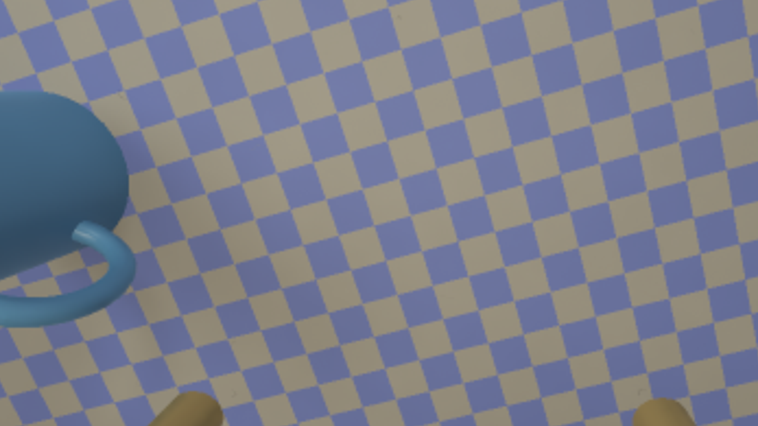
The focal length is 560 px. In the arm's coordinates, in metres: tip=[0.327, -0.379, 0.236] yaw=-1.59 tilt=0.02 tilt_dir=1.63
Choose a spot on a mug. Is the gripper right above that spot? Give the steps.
Mug: at (7, 202)
Where the gripper would land: (456, 247)
Offset right in the picture ≈ -0.153 m
Offset up in the picture ≈ 0.033 m
Picture right, in the arm's axes = (cos(yaw), sin(yaw)) = (cos(-1.59), sin(-1.59)) = (-0.019, -1.000)
Picture up, in the arm's axes = (-sin(yaw), cos(yaw)) = (1.000, -0.019)
Move = offset right * picture right + offset up * picture up = -0.153 * (-0.019, -1.000) + 0.033 * (1.000, -0.019) = (0.036, 0.152) m
Goal = tip + move = (0.327, -0.379) + (0.036, 0.152) = (0.363, -0.227) m
Length of the move = sqrt(0.036^2 + 0.152^2) = 0.156 m
Lined up (within 0.02 m)? 0.156 >= 0.02, so no
